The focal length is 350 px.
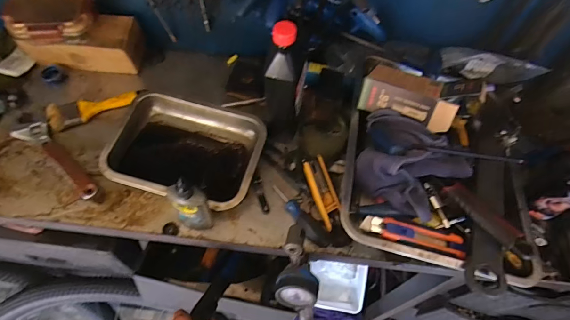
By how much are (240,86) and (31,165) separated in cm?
40.3

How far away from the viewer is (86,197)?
1.896 feet

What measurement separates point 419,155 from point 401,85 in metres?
0.116

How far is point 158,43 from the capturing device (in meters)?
0.746

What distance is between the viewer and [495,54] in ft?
2.140

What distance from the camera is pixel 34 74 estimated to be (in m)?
0.719

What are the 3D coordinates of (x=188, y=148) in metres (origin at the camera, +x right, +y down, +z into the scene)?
(-0.180, -0.021, 0.654)

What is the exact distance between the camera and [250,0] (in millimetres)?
583

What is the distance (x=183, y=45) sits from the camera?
76.2 centimetres

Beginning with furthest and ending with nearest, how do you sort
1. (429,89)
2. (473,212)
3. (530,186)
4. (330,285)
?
(330,285) > (530,186) > (429,89) > (473,212)

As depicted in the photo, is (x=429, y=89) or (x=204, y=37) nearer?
(x=429, y=89)

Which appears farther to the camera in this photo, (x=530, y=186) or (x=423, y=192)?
(x=530, y=186)

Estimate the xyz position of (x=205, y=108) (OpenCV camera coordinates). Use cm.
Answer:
(-14.8, -9.6, 65.0)

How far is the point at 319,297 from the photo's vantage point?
1238 millimetres

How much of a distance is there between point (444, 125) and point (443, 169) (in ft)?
0.216

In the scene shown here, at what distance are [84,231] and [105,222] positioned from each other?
0.110ft

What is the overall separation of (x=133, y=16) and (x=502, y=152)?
0.725 m

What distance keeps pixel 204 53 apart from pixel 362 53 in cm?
33.6

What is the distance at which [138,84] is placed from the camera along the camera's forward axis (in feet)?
2.468

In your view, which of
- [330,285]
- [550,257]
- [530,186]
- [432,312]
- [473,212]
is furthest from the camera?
[330,285]

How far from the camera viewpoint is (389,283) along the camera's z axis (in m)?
1.051

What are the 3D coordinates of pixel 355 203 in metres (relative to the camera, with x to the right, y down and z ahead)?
(0.105, 0.065, 0.527)
